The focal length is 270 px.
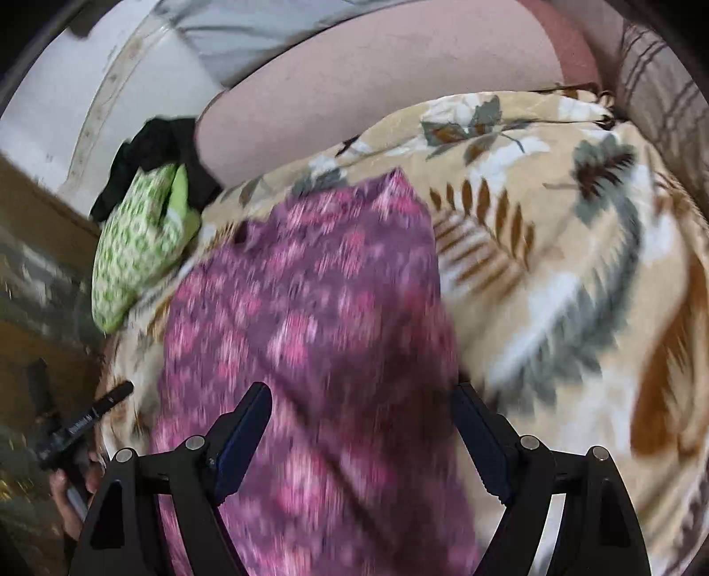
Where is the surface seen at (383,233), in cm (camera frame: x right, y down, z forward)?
(2.4, -7.1, 23.5)

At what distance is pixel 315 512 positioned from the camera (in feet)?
0.517

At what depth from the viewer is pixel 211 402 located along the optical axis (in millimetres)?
286

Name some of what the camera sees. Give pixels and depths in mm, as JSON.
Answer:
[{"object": "blanket", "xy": [576, 289], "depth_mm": 150}]

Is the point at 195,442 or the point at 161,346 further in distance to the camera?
the point at 161,346

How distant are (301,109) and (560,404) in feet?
1.516

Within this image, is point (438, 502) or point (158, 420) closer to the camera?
point (438, 502)

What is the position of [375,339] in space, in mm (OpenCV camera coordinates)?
(13, 18, 192)

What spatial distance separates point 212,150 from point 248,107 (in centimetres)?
10.8

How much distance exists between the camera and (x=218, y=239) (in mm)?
455

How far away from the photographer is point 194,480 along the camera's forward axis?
0.053 meters

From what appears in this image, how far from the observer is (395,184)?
0.233m

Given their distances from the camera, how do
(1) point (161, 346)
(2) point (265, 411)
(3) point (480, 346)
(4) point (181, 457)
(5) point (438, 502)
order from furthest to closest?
1. (1) point (161, 346)
2. (3) point (480, 346)
3. (5) point (438, 502)
4. (2) point (265, 411)
5. (4) point (181, 457)

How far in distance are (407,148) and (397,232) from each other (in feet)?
0.546

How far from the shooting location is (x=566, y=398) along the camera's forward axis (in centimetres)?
14.0

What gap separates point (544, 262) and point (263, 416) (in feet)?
0.687

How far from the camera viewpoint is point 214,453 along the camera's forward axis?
6.5cm

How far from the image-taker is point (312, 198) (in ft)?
1.011
